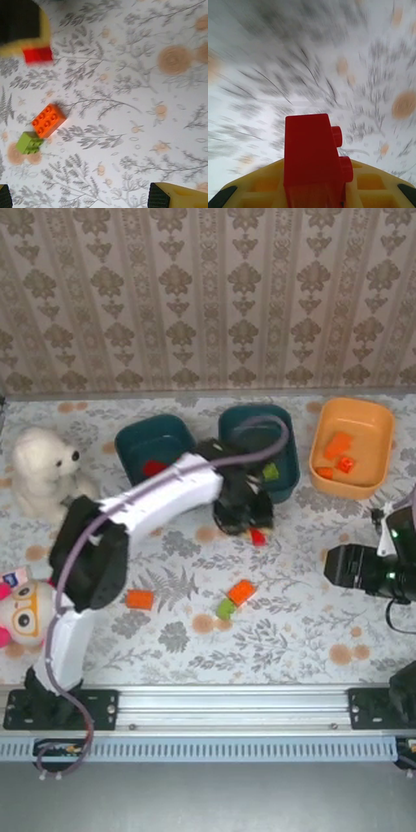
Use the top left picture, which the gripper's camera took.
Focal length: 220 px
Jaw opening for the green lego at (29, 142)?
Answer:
3.7 cm
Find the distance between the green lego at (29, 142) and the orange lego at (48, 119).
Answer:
4.5 cm
